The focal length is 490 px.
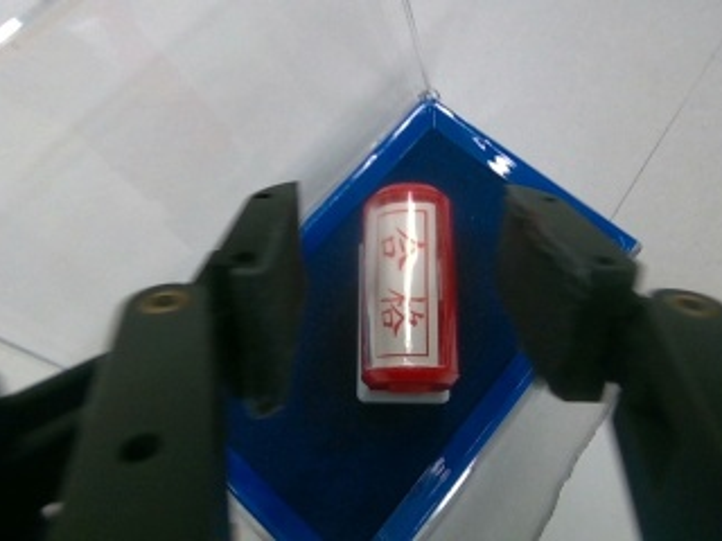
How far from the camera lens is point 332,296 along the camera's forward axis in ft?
0.486

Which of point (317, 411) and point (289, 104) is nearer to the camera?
point (317, 411)

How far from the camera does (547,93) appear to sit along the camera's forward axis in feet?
0.602

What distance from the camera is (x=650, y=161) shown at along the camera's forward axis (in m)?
0.174

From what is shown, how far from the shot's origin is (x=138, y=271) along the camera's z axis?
0.551 feet

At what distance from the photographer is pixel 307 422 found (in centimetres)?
13.7

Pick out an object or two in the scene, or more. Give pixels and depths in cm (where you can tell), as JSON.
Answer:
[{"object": "clear lid", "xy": [170, 125]}, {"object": "red cylindrical stamp", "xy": [409, 291]}, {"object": "blue tray", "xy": [341, 449], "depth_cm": 13.4}]

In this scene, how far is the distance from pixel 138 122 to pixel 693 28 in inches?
8.68

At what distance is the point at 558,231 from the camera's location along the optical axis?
0.090 m

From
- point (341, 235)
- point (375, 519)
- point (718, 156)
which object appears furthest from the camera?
point (718, 156)

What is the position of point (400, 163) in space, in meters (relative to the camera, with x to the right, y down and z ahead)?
(0.013, -0.035, 0.160)

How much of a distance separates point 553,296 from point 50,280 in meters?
0.163

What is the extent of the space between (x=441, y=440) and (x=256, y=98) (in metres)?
0.139

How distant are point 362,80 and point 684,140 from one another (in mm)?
121

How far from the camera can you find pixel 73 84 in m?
0.193

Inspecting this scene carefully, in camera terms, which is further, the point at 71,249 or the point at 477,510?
the point at 71,249

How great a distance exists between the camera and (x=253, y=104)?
186 millimetres

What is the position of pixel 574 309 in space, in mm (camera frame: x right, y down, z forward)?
(34, 6, 78)
